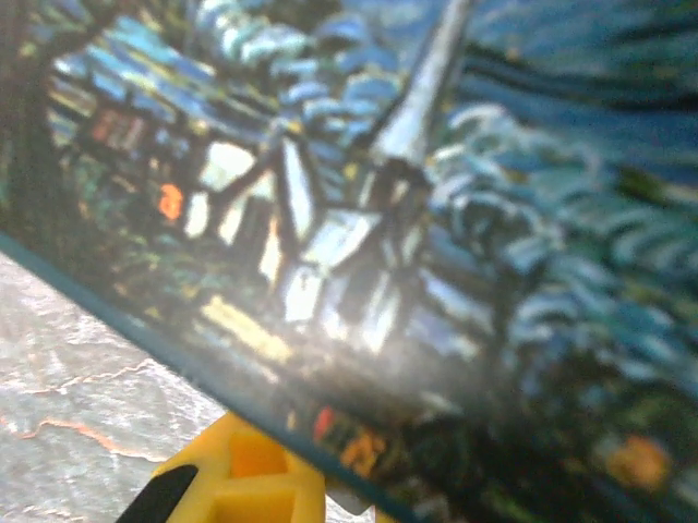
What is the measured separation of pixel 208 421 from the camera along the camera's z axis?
137 millimetres

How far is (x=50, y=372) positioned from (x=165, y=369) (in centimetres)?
5.8

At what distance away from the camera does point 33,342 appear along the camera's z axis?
0.162 meters

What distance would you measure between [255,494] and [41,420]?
0.160 meters

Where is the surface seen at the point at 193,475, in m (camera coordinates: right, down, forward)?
(-0.023, 0.032, 0.061)

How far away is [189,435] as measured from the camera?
141 mm

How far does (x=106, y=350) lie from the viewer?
0.486ft

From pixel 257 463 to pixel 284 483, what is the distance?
0.046ft

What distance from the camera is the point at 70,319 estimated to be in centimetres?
15.2

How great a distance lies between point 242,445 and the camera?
0.071 meters

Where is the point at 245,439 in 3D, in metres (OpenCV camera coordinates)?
(-0.018, 0.031, 0.072)

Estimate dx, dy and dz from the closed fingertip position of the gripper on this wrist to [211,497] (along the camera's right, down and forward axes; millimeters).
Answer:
(-20, -2, -36)

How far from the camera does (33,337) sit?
6.37 inches

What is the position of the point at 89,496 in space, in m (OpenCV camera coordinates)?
(-0.104, 0.094, 0.166)

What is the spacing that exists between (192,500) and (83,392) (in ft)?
0.422

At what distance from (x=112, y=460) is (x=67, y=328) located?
0.052 metres

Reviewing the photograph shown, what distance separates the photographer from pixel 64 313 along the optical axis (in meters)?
0.153

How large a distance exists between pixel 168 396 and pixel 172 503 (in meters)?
0.095

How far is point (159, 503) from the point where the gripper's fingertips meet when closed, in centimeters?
4.6

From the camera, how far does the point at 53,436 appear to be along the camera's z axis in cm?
16.8
